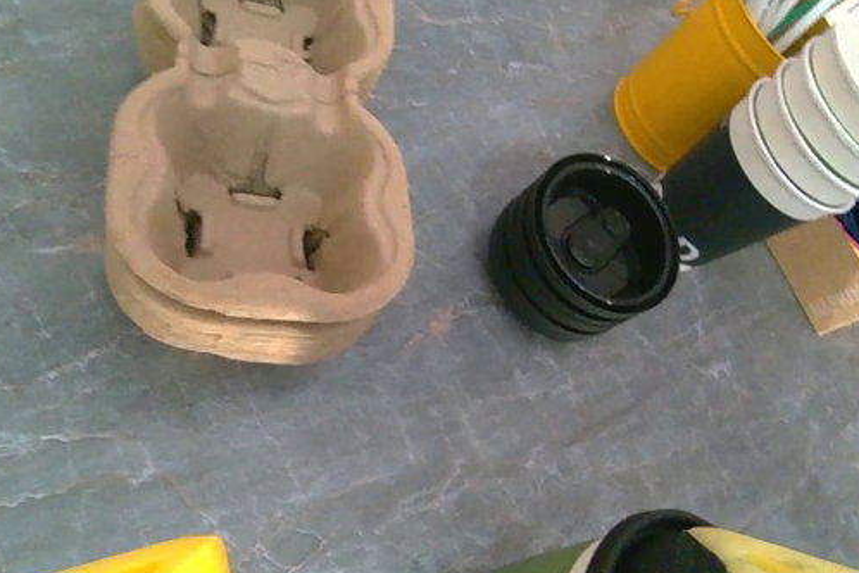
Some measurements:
Is there more horizontal room between the yellow straw holder near (699, 66) and the left edge of the photo than between it and the right edge?
(A) yes
(B) no
=> (A)
A crop window starts centred on the image; to bring it closer to the yellow straw holder near (699, 66), should it slide left or right?
(A) right
(B) left
=> (A)
